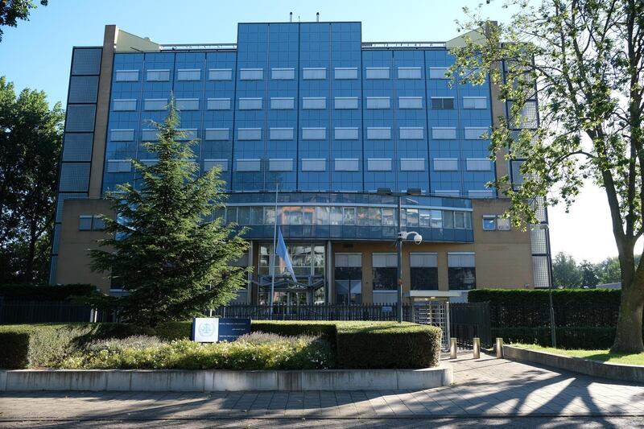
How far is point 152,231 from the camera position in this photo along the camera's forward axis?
18.2 metres

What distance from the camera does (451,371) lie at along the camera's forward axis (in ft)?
41.2

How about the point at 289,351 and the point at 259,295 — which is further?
the point at 259,295

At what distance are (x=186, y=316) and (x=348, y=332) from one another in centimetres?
763

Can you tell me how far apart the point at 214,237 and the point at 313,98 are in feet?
122

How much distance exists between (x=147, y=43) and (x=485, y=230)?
4107 cm

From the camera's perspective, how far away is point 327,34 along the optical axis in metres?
55.5

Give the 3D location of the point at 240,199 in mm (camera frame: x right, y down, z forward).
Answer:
(-6887, -1289, 43969)

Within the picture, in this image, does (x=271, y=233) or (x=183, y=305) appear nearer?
(x=183, y=305)

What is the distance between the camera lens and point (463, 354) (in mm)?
19531

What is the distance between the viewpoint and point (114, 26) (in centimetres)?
5591

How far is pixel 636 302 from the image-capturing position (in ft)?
56.9

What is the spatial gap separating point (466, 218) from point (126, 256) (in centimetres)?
3536

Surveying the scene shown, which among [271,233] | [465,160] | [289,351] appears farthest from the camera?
[465,160]

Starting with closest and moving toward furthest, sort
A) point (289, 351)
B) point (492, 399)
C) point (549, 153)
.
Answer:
point (492, 399), point (289, 351), point (549, 153)

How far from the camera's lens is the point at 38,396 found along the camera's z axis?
36.6 ft

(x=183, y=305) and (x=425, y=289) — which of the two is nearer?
(x=183, y=305)

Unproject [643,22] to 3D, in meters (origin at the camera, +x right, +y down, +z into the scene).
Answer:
(10.37, -6.21, 16.83)

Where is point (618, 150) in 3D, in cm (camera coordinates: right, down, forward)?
(966, -207, 1698)

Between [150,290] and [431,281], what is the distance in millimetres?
33473

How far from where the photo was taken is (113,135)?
175 feet

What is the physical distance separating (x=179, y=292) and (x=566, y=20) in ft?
55.8

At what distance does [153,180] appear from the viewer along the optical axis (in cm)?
1852
